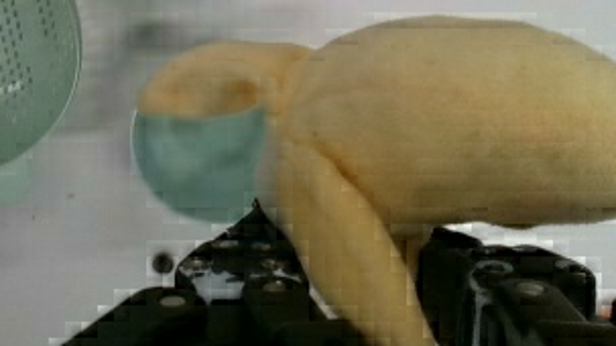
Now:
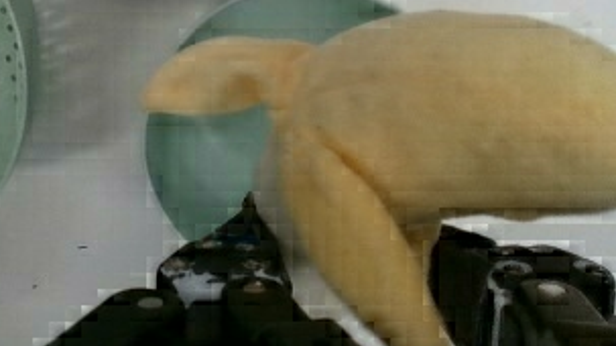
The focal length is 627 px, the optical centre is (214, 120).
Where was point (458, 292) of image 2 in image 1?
on the gripper
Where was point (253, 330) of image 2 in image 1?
on the gripper
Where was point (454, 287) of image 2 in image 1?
on the gripper
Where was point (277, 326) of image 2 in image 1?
on the gripper
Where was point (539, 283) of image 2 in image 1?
on the gripper
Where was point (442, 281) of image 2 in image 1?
on the gripper
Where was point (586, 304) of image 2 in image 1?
on the gripper
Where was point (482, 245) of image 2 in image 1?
on the gripper
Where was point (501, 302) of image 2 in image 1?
on the gripper
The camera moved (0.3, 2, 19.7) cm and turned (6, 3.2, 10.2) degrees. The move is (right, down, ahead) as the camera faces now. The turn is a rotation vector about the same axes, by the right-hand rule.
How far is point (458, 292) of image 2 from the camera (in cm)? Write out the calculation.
Same point in image 1: it moves with the camera, so can't triangulate
Depth by eye ≈ 14.1 cm
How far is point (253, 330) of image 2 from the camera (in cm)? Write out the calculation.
Same point in image 1: it moves with the camera, so can't triangulate
Depth by eye ≈ 9.5 cm
